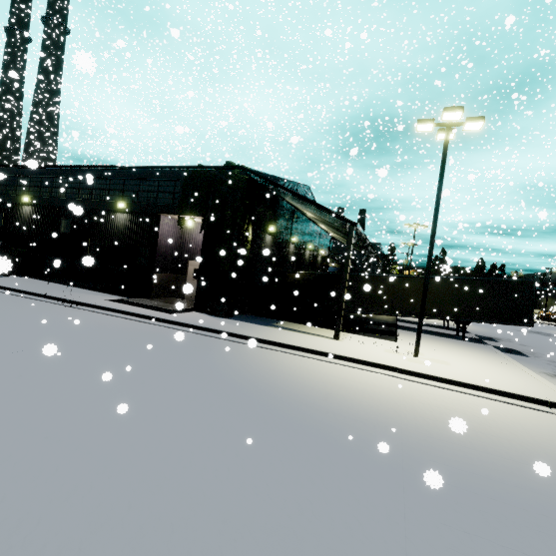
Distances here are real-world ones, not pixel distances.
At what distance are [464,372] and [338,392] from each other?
6.11 m

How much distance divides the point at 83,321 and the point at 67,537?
11.0 m

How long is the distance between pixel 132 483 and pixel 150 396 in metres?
2.76

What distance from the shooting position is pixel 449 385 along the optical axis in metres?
10.6

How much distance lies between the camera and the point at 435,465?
18.9ft

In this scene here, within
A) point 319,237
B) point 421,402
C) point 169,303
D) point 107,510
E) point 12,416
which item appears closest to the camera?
point 107,510

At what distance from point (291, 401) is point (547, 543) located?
469 cm

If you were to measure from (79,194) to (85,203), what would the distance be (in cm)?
105

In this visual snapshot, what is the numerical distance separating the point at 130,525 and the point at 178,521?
1.71 feet

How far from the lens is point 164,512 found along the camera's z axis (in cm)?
382

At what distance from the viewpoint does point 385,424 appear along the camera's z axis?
23.4 ft

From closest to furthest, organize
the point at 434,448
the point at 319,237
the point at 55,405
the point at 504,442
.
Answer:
the point at 55,405
the point at 434,448
the point at 504,442
the point at 319,237

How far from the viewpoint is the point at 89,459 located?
456cm

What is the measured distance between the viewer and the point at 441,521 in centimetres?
439

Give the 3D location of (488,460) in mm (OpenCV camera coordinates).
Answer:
(4033, 3501, 6240)

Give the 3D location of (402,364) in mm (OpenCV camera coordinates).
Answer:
(4562, 3178, 11828)

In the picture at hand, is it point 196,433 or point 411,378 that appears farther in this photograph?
point 411,378

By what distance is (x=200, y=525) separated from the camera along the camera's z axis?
3716mm

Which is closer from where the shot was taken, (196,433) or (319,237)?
(196,433)

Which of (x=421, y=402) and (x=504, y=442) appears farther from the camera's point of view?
(x=421, y=402)

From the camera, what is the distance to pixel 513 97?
9962mm

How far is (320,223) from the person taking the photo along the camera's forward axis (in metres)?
24.2

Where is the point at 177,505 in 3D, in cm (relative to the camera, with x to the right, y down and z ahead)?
(-125, 281, 395)
